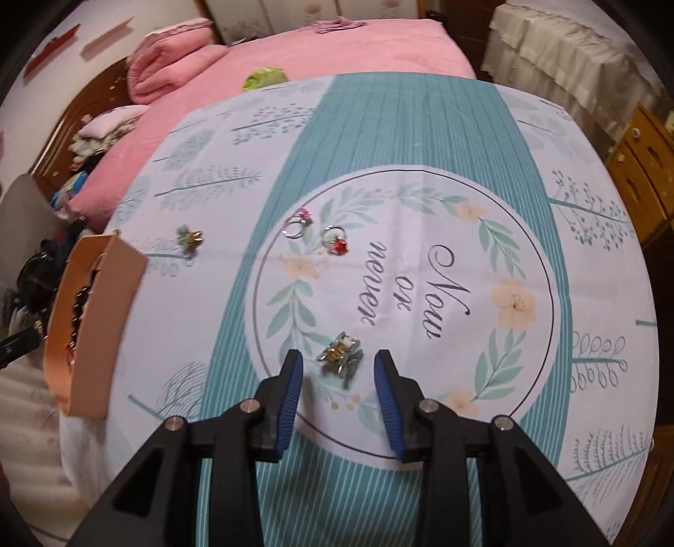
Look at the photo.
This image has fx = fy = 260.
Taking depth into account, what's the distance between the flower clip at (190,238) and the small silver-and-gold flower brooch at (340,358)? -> 15.3 cm
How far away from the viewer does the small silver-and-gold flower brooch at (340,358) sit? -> 13.0 cm
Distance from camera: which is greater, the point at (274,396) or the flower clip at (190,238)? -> The flower clip at (190,238)
